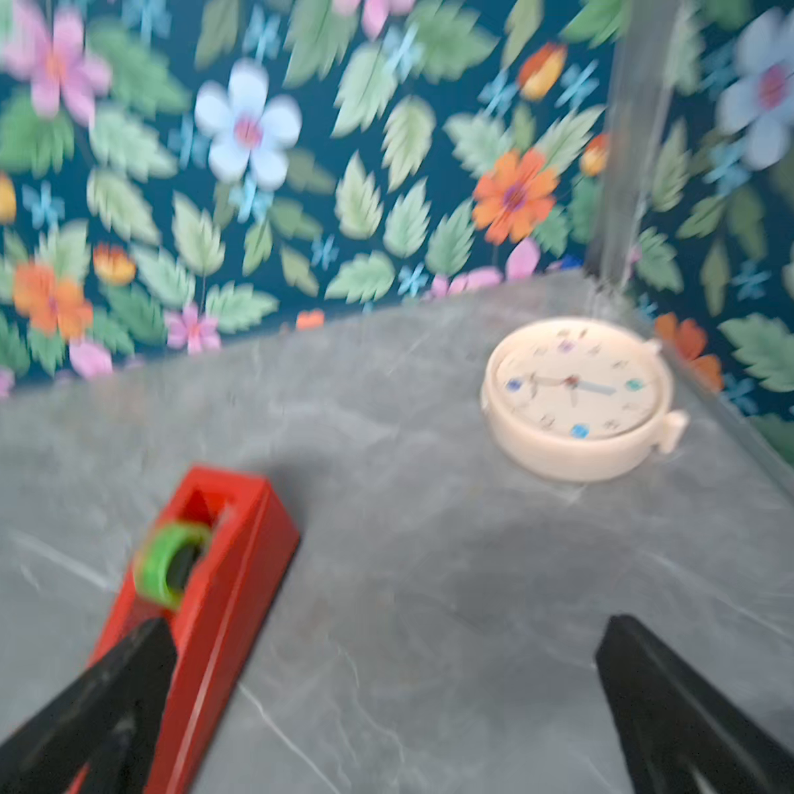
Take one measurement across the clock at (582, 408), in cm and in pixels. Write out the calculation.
Real size ≈ 12.6 cm
Edges: (551, 319), (607, 478)
Apparent size = √((607 - 551)² + (478 - 319)²) = 169 px
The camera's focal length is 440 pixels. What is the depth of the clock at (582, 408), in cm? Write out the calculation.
Distance = focal length × real size / apparent size = 440 × 12.6 / 169 = 32.8 cm
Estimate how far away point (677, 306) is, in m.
0.41
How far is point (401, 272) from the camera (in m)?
0.47
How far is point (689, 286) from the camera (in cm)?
39.6
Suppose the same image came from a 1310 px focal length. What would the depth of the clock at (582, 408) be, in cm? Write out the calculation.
Distance = focal length × real size / apparent size = 1310 × 12.6 / 169 = 97.7 cm
